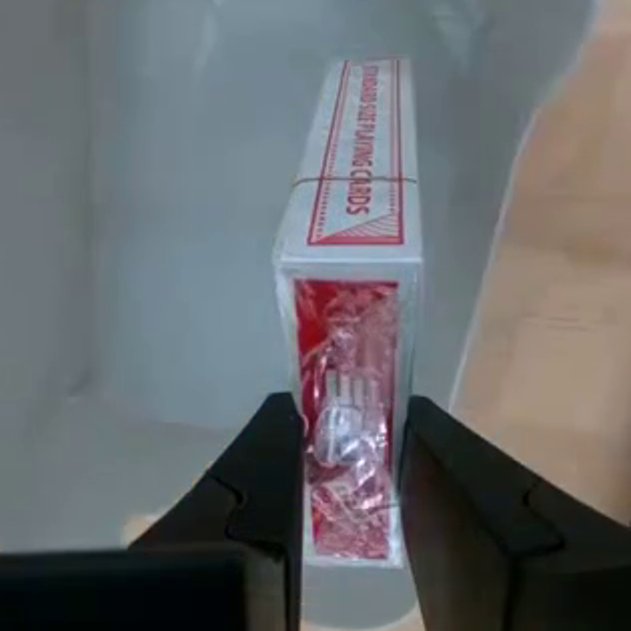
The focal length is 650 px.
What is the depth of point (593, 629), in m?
0.046
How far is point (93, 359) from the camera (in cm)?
25.6
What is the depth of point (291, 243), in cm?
8.3
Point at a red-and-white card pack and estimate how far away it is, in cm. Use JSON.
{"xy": [349, 249], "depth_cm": 8.0}
